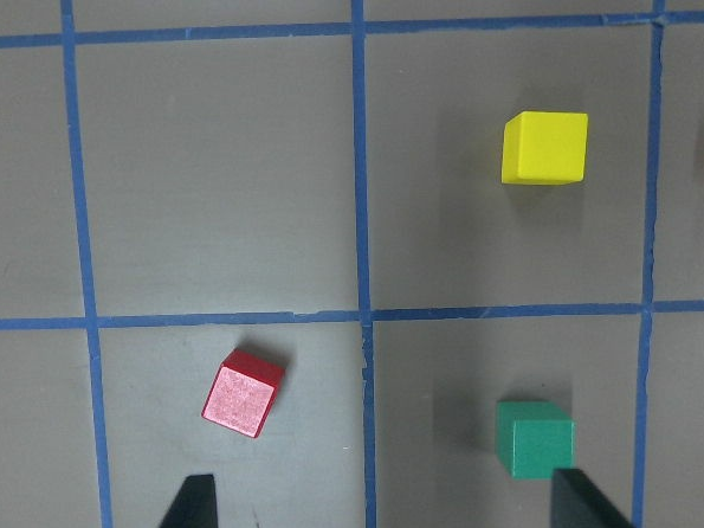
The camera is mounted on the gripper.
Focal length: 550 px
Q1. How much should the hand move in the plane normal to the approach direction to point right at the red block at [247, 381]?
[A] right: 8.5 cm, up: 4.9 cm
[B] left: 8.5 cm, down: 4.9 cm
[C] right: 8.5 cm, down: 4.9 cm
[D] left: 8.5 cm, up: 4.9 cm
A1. [B]

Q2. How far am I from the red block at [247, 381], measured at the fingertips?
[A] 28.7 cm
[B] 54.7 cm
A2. [A]

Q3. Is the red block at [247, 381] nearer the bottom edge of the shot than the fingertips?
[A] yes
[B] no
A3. [B]

